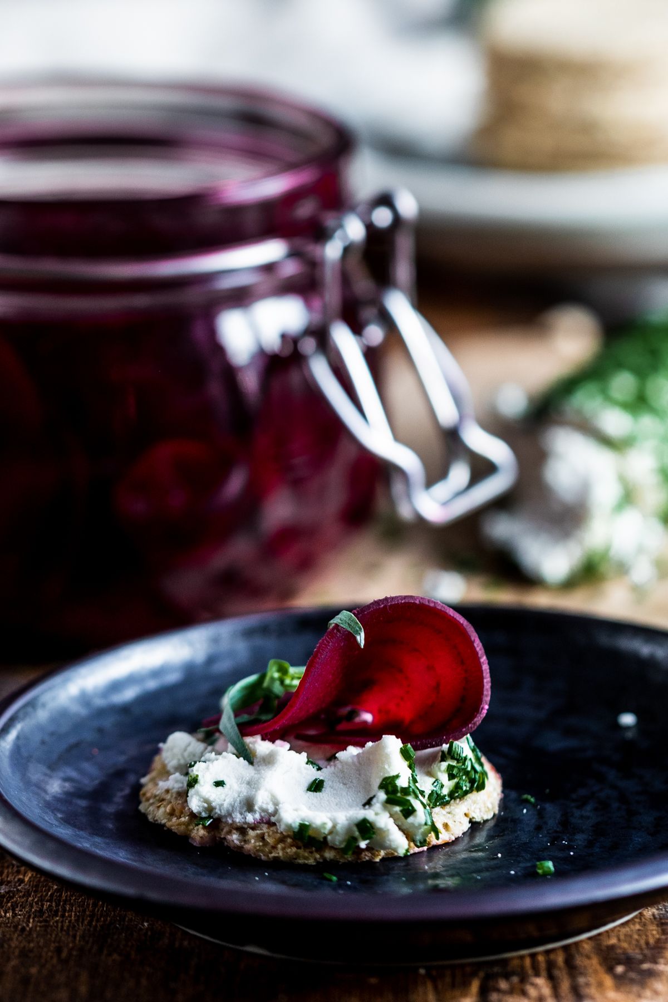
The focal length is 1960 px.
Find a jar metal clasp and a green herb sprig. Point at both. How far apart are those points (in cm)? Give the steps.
Jar metal clasp: pixel (426, 367), depth ≈ 35.9 cm
Green herb sprig: pixel (256, 694), depth ≈ 27.6 cm
Difference in the image plane ≈ 5.9 cm
Depth difference = 35.9 - 27.6 = 8.3 cm
Total distance = √(difference in the image plane² + depth difference²) = √(5.9² + 8.3²) = 10.2 cm
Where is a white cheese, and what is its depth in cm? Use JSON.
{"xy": [313, 806], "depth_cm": 25.4}
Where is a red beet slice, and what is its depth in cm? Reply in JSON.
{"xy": [389, 679], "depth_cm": 27.3}
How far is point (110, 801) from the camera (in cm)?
27.3
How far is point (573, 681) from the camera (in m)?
0.31
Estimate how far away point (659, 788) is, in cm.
27.9
